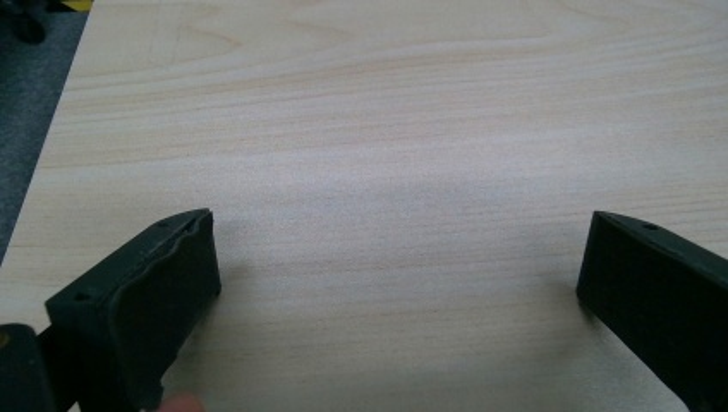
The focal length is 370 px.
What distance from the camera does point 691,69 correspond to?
5.23 inches

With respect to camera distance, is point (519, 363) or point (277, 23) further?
point (277, 23)

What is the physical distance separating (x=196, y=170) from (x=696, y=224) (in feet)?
0.51

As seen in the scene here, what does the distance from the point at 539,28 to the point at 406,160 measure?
0.08 meters

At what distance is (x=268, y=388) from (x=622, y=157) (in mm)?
129

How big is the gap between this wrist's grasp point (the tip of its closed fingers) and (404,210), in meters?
0.007

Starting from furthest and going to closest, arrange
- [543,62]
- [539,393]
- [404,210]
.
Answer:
[543,62] → [404,210] → [539,393]

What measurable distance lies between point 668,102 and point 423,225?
9.9cm

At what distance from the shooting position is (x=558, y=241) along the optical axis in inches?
4.32

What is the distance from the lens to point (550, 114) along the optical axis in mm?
129

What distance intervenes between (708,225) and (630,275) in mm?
62

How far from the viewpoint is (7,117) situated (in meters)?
0.88

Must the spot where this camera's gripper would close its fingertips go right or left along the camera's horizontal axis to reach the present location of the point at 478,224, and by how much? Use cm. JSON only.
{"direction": "right", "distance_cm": 2.5}

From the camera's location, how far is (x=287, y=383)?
0.10 meters

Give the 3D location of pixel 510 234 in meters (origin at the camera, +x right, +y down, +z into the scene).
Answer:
(0.044, 0.008, 0.111)

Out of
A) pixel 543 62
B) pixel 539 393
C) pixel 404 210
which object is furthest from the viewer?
pixel 543 62

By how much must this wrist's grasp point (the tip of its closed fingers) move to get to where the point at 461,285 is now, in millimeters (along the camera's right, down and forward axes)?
(18, 15, -9)

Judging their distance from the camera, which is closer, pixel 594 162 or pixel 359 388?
pixel 359 388

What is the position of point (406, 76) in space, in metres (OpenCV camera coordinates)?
(0.015, -0.048, 0.138)

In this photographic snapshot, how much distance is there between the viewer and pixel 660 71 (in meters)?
0.13

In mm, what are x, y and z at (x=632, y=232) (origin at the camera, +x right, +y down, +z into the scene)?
(53, 5, 73)

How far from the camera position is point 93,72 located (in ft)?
0.46

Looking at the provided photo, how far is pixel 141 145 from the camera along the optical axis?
0.13 meters

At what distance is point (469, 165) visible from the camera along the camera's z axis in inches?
4.77

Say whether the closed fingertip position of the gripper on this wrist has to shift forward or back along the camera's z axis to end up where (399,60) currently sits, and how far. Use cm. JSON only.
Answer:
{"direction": "forward", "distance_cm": 2.8}

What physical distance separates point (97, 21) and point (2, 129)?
1023mm

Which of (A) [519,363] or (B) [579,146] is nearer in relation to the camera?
(A) [519,363]
